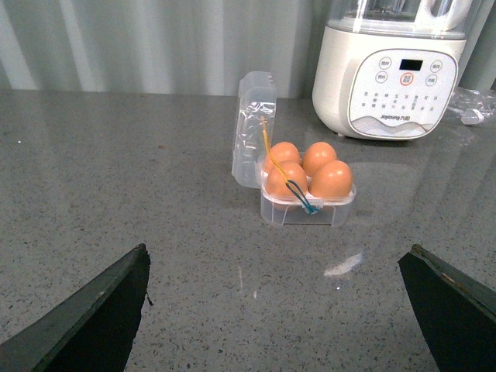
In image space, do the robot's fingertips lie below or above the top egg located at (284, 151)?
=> below
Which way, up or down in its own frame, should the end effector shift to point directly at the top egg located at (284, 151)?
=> down
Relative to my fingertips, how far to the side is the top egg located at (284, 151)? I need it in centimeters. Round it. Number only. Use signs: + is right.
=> 3
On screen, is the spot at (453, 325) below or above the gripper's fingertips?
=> below
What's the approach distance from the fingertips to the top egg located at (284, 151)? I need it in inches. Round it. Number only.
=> 9
